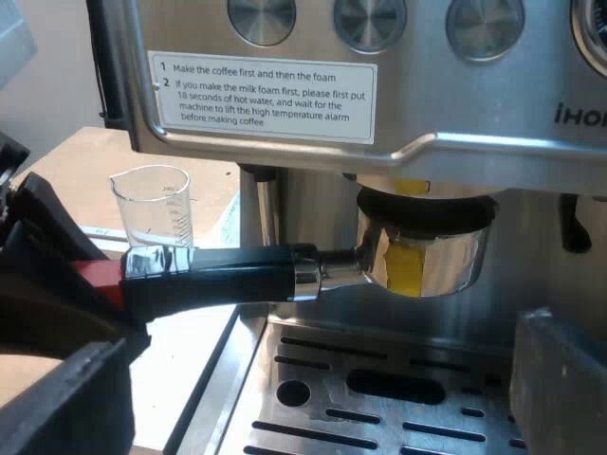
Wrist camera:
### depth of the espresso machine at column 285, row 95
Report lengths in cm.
17.6 cm

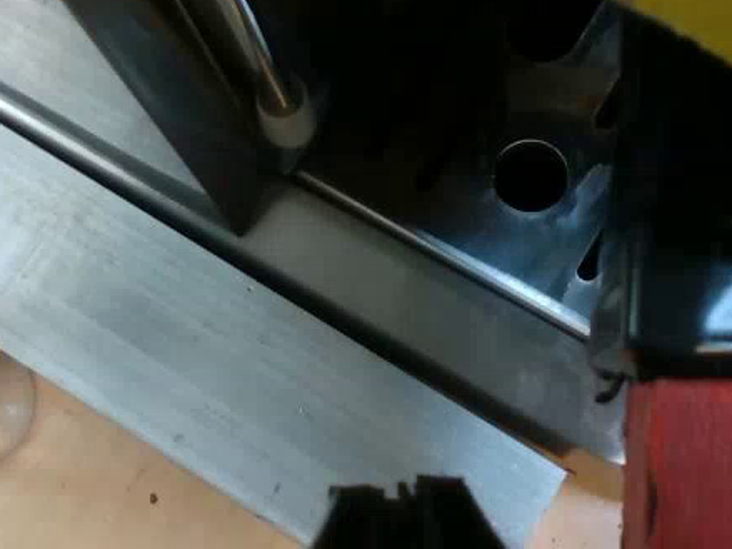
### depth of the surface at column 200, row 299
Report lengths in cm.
26.1 cm

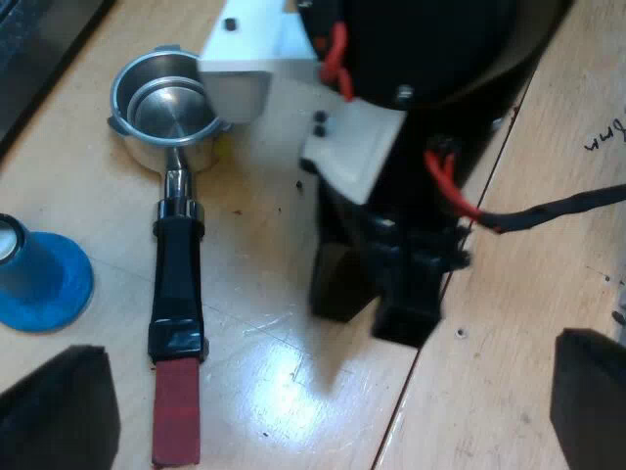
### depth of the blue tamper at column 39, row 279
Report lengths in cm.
26.6 cm

